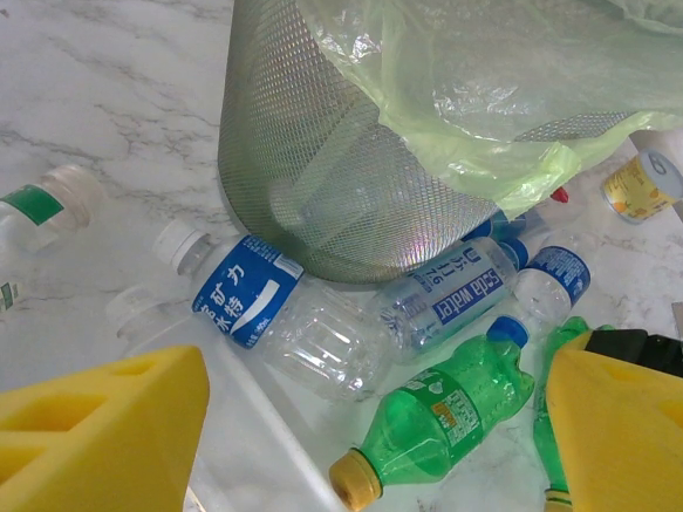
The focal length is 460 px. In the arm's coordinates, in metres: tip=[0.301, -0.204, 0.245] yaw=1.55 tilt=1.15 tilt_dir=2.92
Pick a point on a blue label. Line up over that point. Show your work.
Blue label: pixel (264, 306)
Spot straight below the gripper: (217, 474)
Gap right in the picture ≈ 0.002 m
Gap up in the picture ≈ 0.085 m
Picture right, in the arm's axes = (cos(yaw), sin(yaw)) = (cos(1.55), sin(1.55)) = (0.021, 1.000)
Picture up, in the arm's axes = (-sin(yaw), cos(yaw)) = (-1.000, 0.021)
Move = gap right * picture right + gap up * picture up = 0.002 * (0.021, 1.000) + 0.085 * (-1.000, 0.021) = (-0.085, 0.004) m
Target = tip + move = (0.301, -0.204) + (-0.085, 0.004) = (0.216, -0.200) m
Distance to move = sqrt((-0.085)^2 + 0.004^2) = 0.085 m
Lined up to begin with (within 0.02 m)? 0.085 >= 0.02, so no
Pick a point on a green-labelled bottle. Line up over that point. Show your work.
Green-labelled bottle: pixel (41, 202)
Spot straight below the gripper: (217, 474)
Gap right in the picture ≈ -0.135 m
Gap up in the picture ≈ 0.131 m
Picture right, in the arm's axes = (cos(yaw), sin(yaw)) = (cos(1.55), sin(1.55)) = (0.021, 1.000)
Picture up, in the arm's axes = (-sin(yaw), cos(yaw)) = (-1.000, 0.021)
Move = gap right * picture right + gap up * picture up = -0.135 * (0.021, 1.000) + 0.131 * (-1.000, 0.021) = (-0.134, -0.132) m
Target = tip + move = (0.301, -0.204) + (-0.134, -0.132) = (0.167, -0.336) m
Distance to move = sqrt((-0.134)^2 + (-0.132)^2) = 0.188 m
Lined up to begin with (within 0.02 m)? 0.188 >= 0.02, so no
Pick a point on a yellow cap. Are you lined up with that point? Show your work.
Yellow cap: pixel (356, 480)
Spot straight below the gripper: (217, 474)
Gap right in the picture ≈ 0.073 m
Gap up in the picture ≈ -0.002 m
Picture right, in the arm's axes = (cos(yaw), sin(yaw)) = (cos(1.55), sin(1.55)) = (0.021, 1.000)
Picture up, in the arm's axes = (-sin(yaw), cos(yaw)) = (-1.000, 0.021)
Move = gap right * picture right + gap up * picture up = 0.073 * (0.021, 1.000) + (-0.002) * (-1.000, 0.021) = (0.004, 0.073) m
Target = tip + move = (0.301, -0.204) + (0.004, 0.073) = (0.305, -0.131) m
Distance to move = sqrt(0.004^2 + 0.073^2) = 0.073 m
Lined up (within 0.02 m)? 0.073 >= 0.02, so no
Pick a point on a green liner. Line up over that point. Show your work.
Green liner: pixel (492, 79)
Spot straight below the gripper: (217, 474)
Gap right in the picture ≈ 0.029 m
Gap up in the picture ≈ 0.088 m
Picture right, in the arm's axes = (cos(yaw), sin(yaw)) = (cos(1.55), sin(1.55)) = (0.021, 1.000)
Picture up, in the arm's axes = (-sin(yaw), cos(yaw)) = (-1.000, 0.021)
Move = gap right * picture right + gap up * picture up = 0.029 * (0.021, 1.000) + 0.088 * (-1.000, 0.021) = (-0.087, 0.031) m
Target = tip + move = (0.301, -0.204) + (-0.087, 0.031) = (0.214, -0.173) m
Distance to move = sqrt((-0.087)^2 + 0.031^2) = 0.092 m
Lined up to begin with (within 0.02 m)? 0.092 >= 0.02, so no
